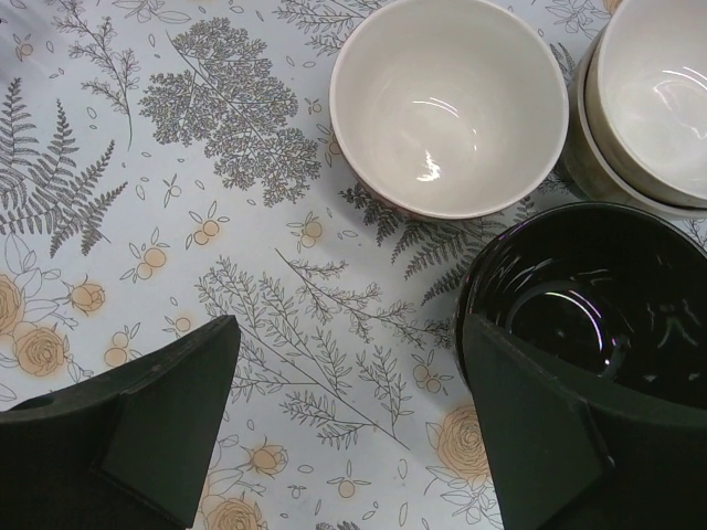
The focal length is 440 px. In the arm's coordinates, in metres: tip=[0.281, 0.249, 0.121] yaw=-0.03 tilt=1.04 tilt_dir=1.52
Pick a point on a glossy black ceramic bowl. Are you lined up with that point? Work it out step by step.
Glossy black ceramic bowl: pixel (598, 284)
Where the gripper would land if it went straight down: (346, 332)
Gap right in the image: about 0.125 m
Gap up in the image: about 0.023 m
Image right, in the arm's axes = (cos(yaw), sin(yaw)) = (cos(-0.03), sin(-0.03)) = (1.000, -0.030)
Image up, in the arm's axes = (-sin(yaw), cos(yaw)) = (0.030, 1.000)
Move = gap right * image right + gap up * image up = 0.125 * (1.000, -0.030) + 0.023 * (0.030, 1.000) = (0.126, 0.019) m
Target = tip + move = (0.281, 0.249) + (0.126, 0.019) = (0.407, 0.268) m
Distance to move = sqrt(0.126^2 + 0.019^2) = 0.127 m
Lined up (within 0.02 m)? 0.127 >= 0.02, so no
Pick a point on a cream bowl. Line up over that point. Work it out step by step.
Cream bowl: pixel (447, 94)
Where the gripper would land if it went straight down: (346, 332)
Gap right in the image: about 0.063 m
Gap up in the image: about 0.145 m
Image right, in the arm's axes = (cos(yaw), sin(yaw)) = (cos(-0.03), sin(-0.03)) = (1.000, -0.030)
Image up, in the arm's axes = (-sin(yaw), cos(yaw)) = (0.030, 1.000)
Move = gap right * image right + gap up * image up = 0.063 * (1.000, -0.030) + 0.145 * (0.030, 1.000) = (0.067, 0.143) m
Target = tip + move = (0.281, 0.249) + (0.067, 0.143) = (0.348, 0.392) m
Distance to move = sqrt(0.067^2 + 0.143^2) = 0.158 m
Lined up before moving (within 0.02 m)? 0.158 >= 0.02, so no
